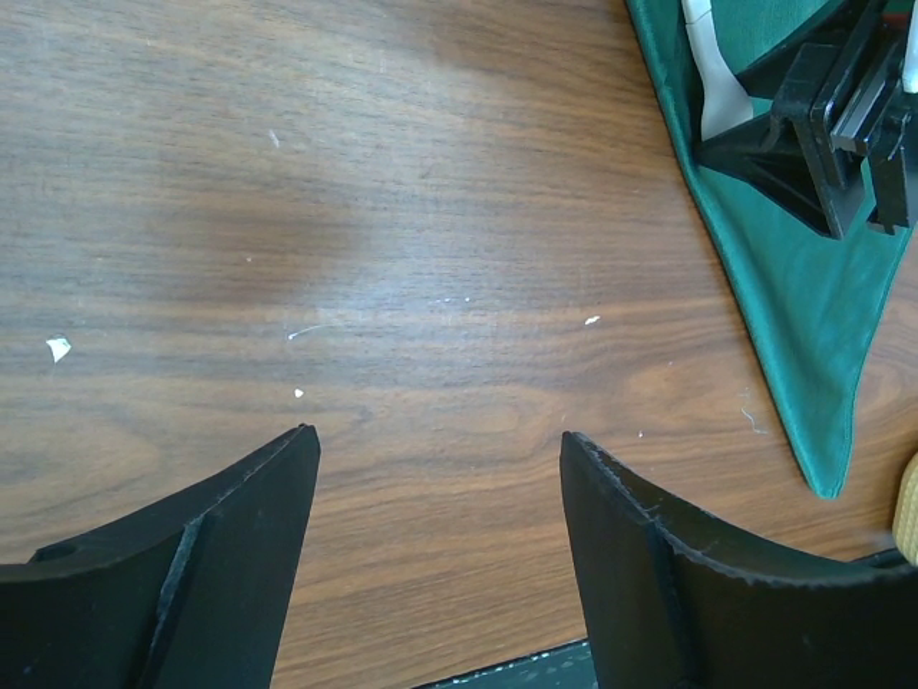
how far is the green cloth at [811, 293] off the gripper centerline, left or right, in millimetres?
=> Right: 229 mm.
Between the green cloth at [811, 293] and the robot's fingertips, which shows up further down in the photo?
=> The robot's fingertips.
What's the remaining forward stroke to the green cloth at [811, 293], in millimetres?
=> 180 mm.
